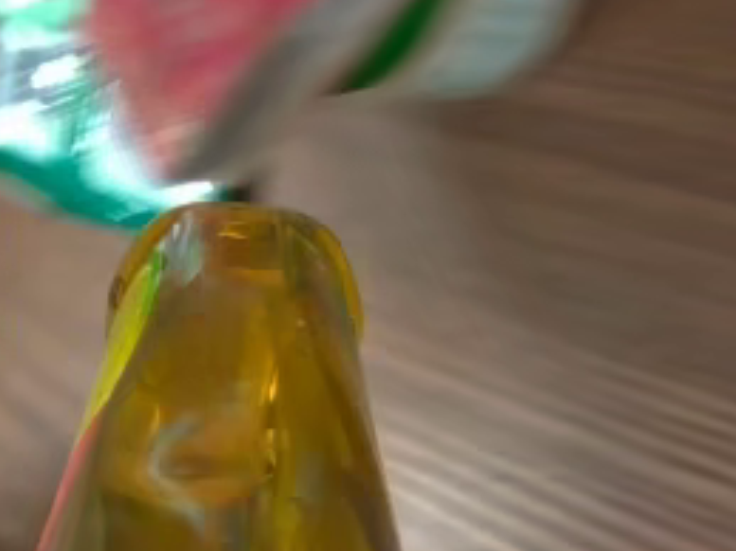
- depth reading for pixel <450, 282>: 29.0 centimetres
- pixel <359, 109> depth value: 30.1 centimetres
- pixel <29, 461> distance from lens: 43.2 centimetres
- pixel <518, 254> distance from viewpoint: 27.6 centimetres
- pixel <689, 157> camera depth: 24.9 centimetres
